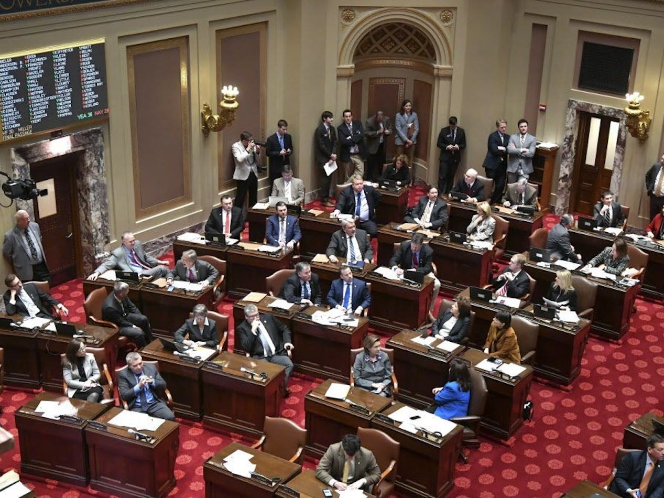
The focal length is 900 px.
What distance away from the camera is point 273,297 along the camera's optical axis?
10.9 meters

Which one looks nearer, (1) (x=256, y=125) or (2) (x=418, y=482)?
(2) (x=418, y=482)

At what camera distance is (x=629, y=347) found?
11.5 m

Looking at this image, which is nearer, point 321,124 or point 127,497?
point 127,497

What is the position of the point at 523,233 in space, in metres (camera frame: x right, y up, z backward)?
(2.90, 0.24, -13.59)

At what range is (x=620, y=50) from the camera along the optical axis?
14.6 m

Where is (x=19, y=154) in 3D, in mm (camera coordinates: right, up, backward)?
(-3965, 1194, -11355)

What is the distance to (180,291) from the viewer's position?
11030mm

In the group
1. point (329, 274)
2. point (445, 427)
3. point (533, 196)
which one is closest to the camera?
point (445, 427)

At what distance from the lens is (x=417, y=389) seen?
993 centimetres

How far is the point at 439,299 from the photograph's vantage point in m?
12.7

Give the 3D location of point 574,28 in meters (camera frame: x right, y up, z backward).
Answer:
(4.05, 3.68, -14.99)

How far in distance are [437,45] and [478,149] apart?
1977mm

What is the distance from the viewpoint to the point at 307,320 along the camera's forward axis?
10.4 metres

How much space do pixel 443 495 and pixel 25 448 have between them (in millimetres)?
4013

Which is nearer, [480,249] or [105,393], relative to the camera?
[105,393]

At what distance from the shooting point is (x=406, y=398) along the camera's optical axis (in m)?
10.0

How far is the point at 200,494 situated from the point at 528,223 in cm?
704

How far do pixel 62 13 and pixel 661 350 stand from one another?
344 inches

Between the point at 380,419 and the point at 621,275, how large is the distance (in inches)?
188

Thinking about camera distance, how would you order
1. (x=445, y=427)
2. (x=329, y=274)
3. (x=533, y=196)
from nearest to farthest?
(x=445, y=427) < (x=329, y=274) < (x=533, y=196)

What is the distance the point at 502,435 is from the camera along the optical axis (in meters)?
9.42

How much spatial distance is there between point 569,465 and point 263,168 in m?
8.09
